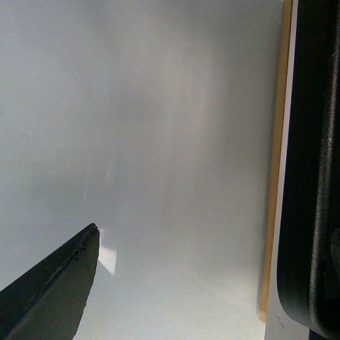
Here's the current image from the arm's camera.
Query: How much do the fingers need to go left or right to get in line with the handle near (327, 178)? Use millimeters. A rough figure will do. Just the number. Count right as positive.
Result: 33
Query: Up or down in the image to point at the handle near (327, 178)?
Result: up
